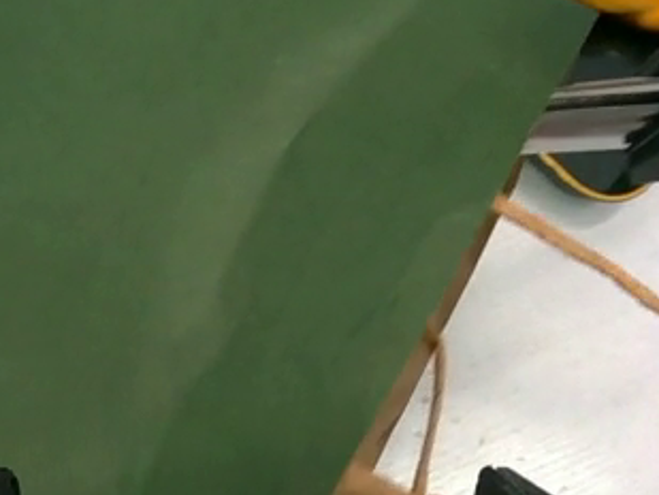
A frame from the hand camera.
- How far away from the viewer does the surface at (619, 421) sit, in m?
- The surface at (619, 421) sits about 0.388 m away.
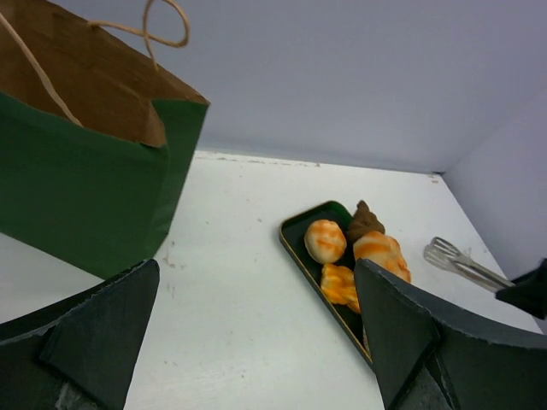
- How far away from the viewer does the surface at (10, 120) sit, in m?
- The surface at (10, 120) sits about 0.281 m away.
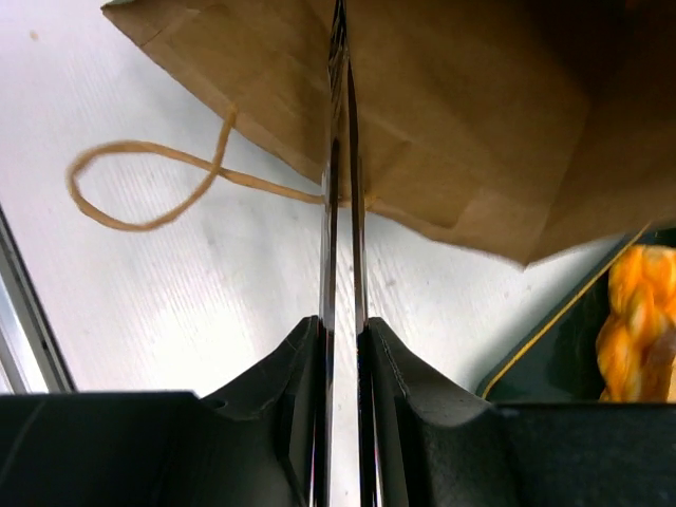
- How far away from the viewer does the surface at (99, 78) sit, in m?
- The surface at (99, 78) sits about 0.249 m away.
